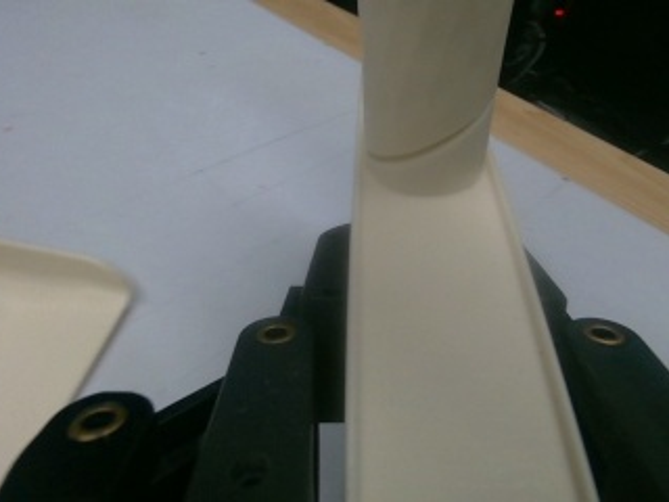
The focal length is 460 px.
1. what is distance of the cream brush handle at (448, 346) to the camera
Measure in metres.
0.072 metres.
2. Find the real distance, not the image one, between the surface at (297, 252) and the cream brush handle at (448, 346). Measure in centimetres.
12.2 centimetres.
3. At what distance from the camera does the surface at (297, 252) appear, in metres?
0.189 metres.
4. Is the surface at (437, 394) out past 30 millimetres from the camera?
Yes.
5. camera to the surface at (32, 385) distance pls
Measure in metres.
0.145 metres.
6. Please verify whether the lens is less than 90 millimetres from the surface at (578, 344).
Yes.
